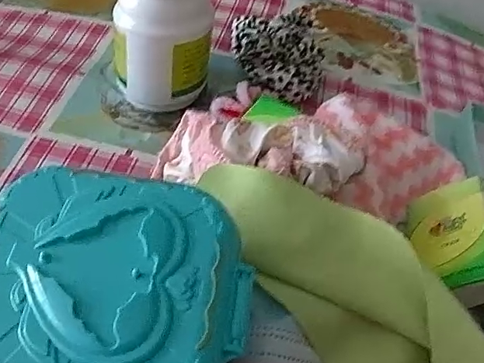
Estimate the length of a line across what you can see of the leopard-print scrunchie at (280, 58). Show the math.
True size: about 5.8 cm
Edge pixels: (238, 66), (324, 52)
Size in the image = sqrt((324 - 238)^2 + (66 - 52)^2) = 87 px
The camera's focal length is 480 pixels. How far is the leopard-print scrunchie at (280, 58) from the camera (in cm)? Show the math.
Distance from the camera = focal length * true size / size in the image = 480 * 5.8 / 87 = 32.0 cm
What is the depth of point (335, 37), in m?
0.359
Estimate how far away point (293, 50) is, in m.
0.285
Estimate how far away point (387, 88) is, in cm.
32.7
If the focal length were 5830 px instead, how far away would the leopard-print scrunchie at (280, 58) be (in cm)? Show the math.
Distance from the camera = focal length * true size / size in the image = 5830 * 5.8 / 87 = 388.7 cm
